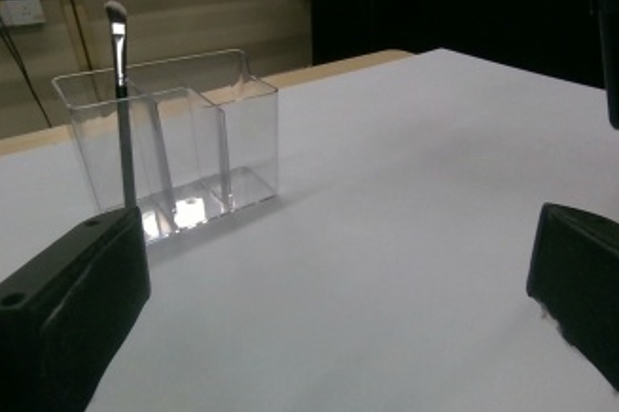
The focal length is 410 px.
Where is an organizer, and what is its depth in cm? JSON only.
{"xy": [201, 104], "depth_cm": 24.8}
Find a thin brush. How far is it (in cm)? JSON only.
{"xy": [118, 12], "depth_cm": 25.8}
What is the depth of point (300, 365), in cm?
20.2
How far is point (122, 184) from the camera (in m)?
0.244
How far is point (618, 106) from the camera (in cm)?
21.5
